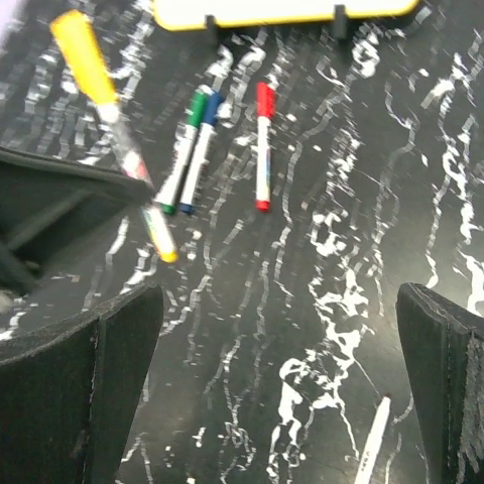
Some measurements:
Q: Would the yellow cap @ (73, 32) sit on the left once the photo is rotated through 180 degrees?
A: No
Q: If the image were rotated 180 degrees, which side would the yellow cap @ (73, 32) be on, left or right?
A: Right
